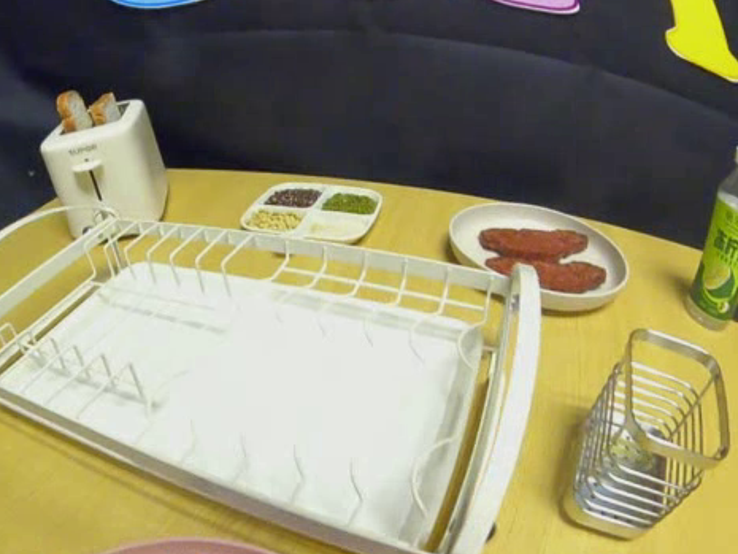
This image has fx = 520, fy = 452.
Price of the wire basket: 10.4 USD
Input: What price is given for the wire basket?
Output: The wire basket's price is given as 10.4 USD.
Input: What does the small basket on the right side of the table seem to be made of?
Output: Metal wire
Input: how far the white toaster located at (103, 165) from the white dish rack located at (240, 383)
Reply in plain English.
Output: 0.337 m
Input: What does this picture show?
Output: A wooden-looking table holds a large white dish rack, with a toaster, a divided dish of beans or grains, a plate of reddish-brown meat-like pieces, a wire basket and a green-labelled bottle around it.
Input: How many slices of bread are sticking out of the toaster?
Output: There are two slices of bread.
